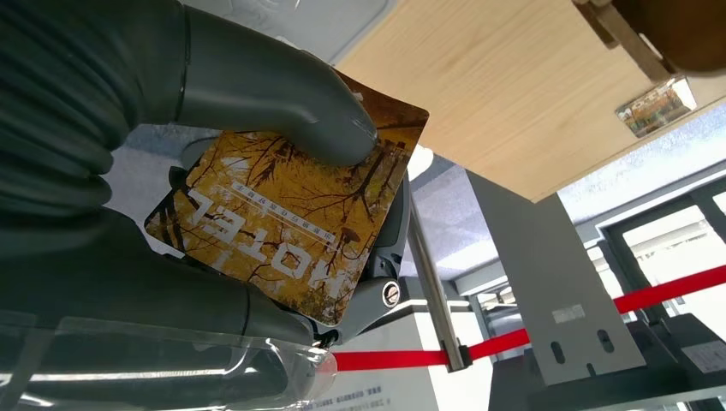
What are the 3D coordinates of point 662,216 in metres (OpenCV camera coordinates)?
(2.229, 0.043, 2.719)

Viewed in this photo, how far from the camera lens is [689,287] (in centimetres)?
87.2

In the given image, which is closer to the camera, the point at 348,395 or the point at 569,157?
the point at 569,157

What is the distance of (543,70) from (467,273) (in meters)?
3.388

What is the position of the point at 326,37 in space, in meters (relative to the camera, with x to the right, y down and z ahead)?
(-0.018, -0.085, 0.181)

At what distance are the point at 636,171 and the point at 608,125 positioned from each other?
7.911ft

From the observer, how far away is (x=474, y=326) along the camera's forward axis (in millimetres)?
3446

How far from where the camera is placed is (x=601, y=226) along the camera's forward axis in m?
2.880

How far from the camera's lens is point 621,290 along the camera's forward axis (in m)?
2.825

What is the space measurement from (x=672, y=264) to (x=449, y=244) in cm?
164.9

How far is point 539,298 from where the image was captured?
887mm

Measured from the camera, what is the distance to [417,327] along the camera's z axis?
9.681ft

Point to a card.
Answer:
[287, 226]

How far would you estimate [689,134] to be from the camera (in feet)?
6.499

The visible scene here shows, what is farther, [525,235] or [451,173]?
[451,173]

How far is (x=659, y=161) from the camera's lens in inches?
86.92

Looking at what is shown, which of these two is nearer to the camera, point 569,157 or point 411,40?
point 411,40

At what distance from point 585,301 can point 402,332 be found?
236.1cm
